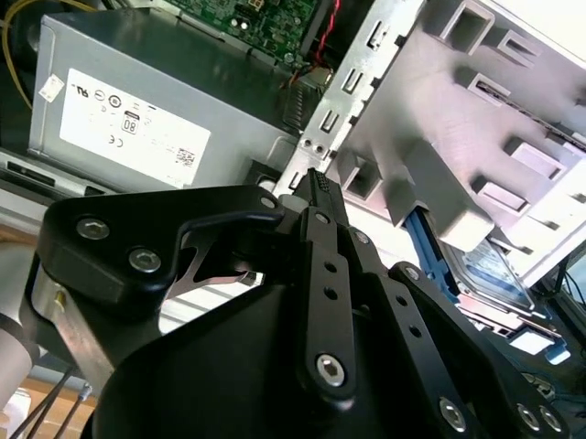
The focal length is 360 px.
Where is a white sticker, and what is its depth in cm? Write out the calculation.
Location: (108, 123)
Edges: (64, 102), (199, 160)
Span in pixels = √((199 - 64)² + (160 - 102)²) = 147 px
True span ≈ 7.8 cm
Distance = focal length · true span / span in pixels = 360 · 7.8 / 147 = 19.1 cm
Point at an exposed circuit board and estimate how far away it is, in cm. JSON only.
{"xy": [269, 25], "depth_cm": 29.6}
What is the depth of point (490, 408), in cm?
8.4
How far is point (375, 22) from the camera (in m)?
0.156
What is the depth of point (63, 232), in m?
0.073
